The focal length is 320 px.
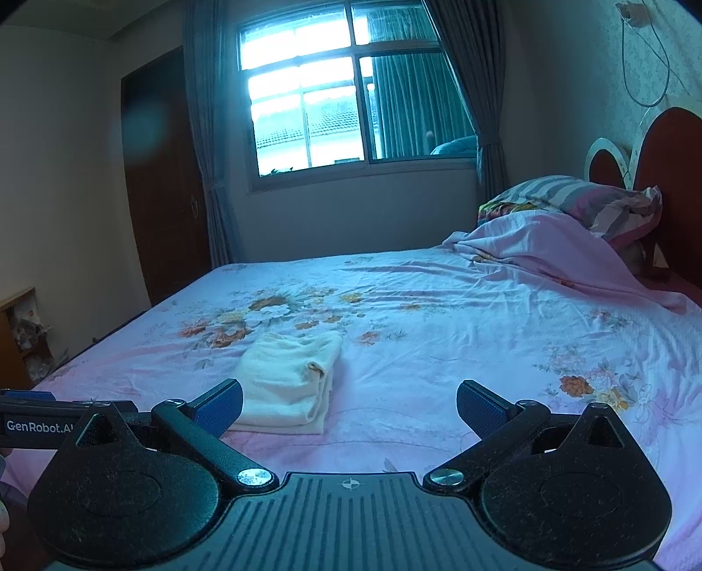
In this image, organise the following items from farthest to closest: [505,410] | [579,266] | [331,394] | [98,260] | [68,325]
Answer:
[98,260], [68,325], [579,266], [331,394], [505,410]

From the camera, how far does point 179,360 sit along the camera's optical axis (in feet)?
2.35

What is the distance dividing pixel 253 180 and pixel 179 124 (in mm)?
859

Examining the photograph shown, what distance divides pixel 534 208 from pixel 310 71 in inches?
78.64

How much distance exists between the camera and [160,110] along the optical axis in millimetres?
2086

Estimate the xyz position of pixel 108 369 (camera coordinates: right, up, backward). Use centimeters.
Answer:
(-64.7, -17.5, -69.1)

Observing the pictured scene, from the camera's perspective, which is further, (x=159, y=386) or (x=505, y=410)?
(x=159, y=386)

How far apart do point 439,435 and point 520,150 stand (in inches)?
84.98

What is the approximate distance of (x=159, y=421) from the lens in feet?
0.24

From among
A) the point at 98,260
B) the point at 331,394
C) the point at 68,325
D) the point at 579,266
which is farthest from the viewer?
the point at 98,260

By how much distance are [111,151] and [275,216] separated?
184.5 cm

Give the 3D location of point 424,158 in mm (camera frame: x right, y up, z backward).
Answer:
(514, 999, -2072)

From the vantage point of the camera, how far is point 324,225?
7.380 feet

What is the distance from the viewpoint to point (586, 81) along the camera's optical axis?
106.7 cm

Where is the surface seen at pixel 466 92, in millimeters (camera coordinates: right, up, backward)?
(771, 1388, -1739)

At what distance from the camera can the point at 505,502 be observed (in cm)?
4.6

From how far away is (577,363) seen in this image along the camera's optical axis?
1.636ft

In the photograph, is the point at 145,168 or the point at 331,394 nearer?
the point at 331,394

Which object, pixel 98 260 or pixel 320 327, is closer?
pixel 320 327

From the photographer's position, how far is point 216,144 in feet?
6.77

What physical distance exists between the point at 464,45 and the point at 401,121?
2.582ft

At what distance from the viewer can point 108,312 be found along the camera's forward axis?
2321mm

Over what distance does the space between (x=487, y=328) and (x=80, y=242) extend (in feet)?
9.67
